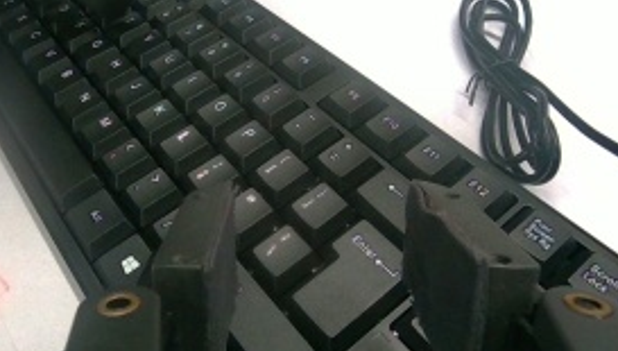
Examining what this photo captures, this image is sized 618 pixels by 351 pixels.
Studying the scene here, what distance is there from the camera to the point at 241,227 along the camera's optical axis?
15.2 cm

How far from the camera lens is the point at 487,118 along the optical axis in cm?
20.4

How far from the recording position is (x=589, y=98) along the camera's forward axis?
21.7 cm

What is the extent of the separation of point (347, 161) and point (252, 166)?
0.033 m

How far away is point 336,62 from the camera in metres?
0.202

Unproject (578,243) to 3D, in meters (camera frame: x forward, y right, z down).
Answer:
(0.146, 0.077, 0.020)

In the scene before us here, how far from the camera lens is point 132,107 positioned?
0.188 metres

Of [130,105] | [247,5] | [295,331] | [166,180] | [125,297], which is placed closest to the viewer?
[125,297]

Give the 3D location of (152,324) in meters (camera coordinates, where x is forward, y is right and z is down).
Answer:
(0.064, -0.021, 0.020)

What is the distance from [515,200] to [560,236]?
0.017m

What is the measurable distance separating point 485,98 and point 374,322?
0.123 m

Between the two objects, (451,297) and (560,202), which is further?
(560,202)

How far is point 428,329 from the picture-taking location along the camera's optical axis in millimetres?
91

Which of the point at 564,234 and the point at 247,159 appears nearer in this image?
the point at 564,234

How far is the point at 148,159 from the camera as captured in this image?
0.171 m

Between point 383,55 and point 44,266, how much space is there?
0.560ft

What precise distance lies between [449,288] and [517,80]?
0.466ft

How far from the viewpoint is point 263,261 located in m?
0.144

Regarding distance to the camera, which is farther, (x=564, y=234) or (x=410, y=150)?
(x=410, y=150)

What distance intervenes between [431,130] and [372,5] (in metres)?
0.112

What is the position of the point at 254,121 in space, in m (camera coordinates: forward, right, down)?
(0.185, -0.021, -0.020)

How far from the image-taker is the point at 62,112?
0.630ft

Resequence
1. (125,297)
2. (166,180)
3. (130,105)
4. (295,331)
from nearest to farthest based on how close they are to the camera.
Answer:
(125,297) < (295,331) < (166,180) < (130,105)
